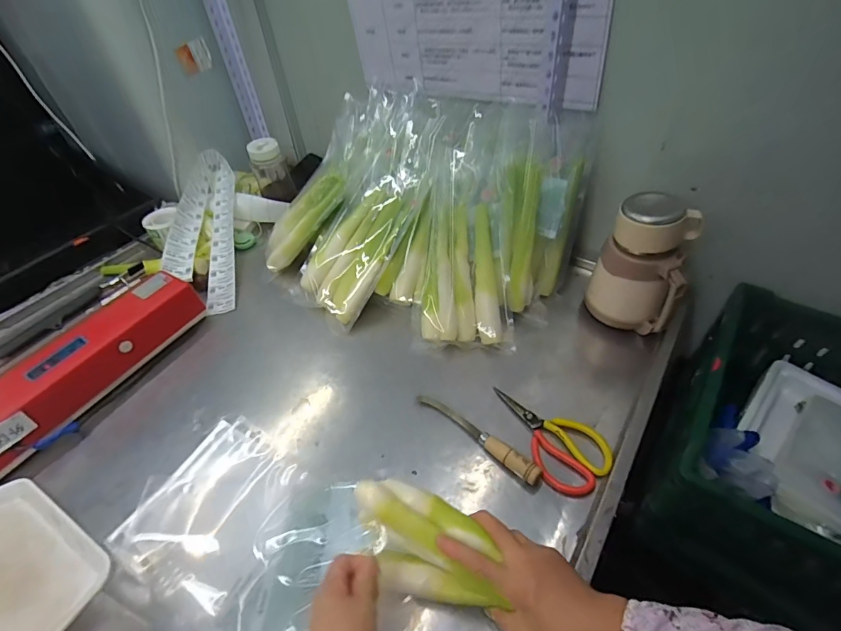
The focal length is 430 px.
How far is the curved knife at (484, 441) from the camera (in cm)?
60.8
